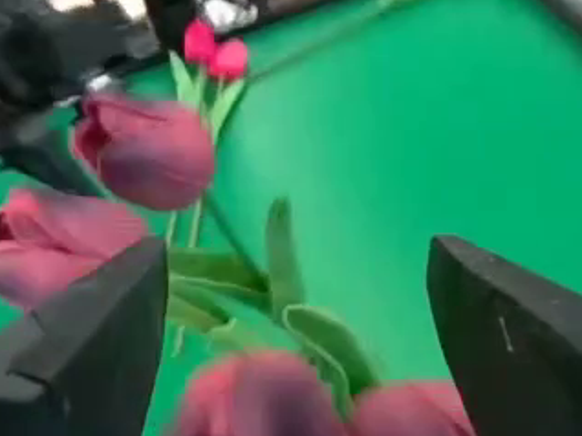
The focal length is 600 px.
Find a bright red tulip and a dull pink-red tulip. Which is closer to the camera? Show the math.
Bright red tulip: at (229, 65), depth ≈ 62.1 cm
Dull pink-red tulip: at (143, 145), depth ≈ 17.1 cm
Compare the depths: 17.1 < 62.1
Closer: dull pink-red tulip
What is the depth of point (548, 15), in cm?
61.2
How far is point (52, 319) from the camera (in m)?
0.070
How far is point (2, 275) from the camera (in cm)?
14.3
